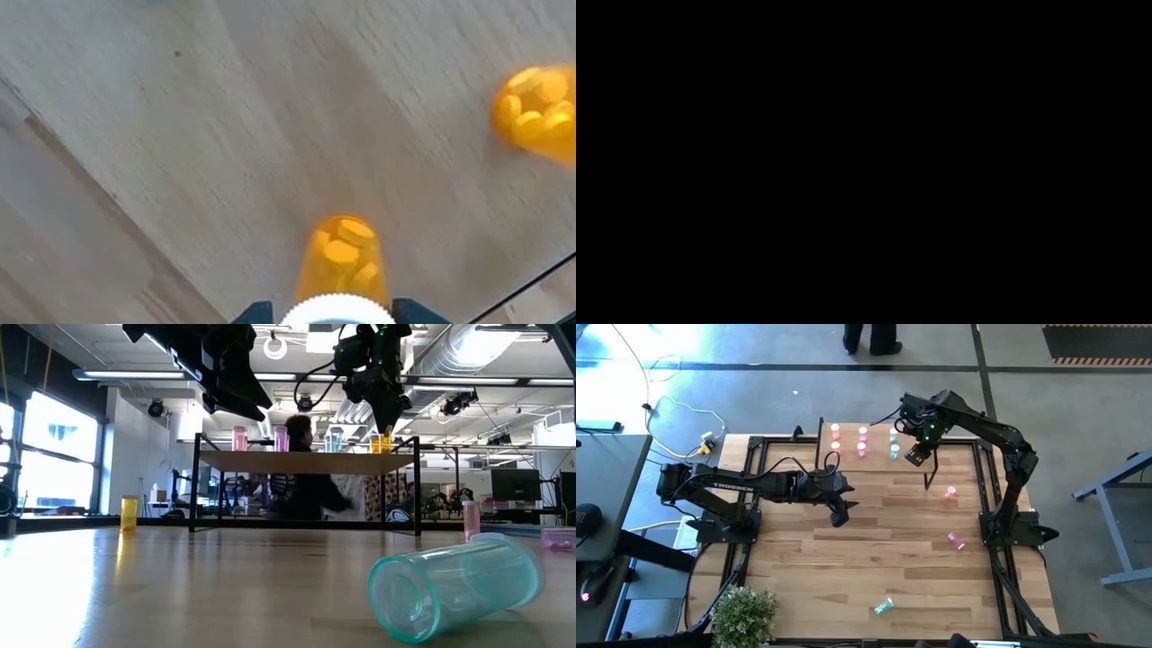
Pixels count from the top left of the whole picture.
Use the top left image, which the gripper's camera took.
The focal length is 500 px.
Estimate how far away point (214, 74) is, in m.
0.14
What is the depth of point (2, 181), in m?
0.30
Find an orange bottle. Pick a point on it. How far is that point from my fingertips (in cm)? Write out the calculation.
Where the fingertips would meet: at (339, 320), depth ~ 10.9 cm
Orange bottle: at (338, 263), depth ~ 12.9 cm
Ahead = object depth - fingertip depth = 12.9 - 10.9 = 2.0 cm
Right of the fingertips ~ 0.2 cm
Down from the fingertips ~ -1.1 cm
Total distance = sqrt(ahead**2 + right**2 + down**2) = sqrt(2.0**2 + 0.2**2 + (-1.1)**2) = 2.3 cm
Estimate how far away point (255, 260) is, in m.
0.15
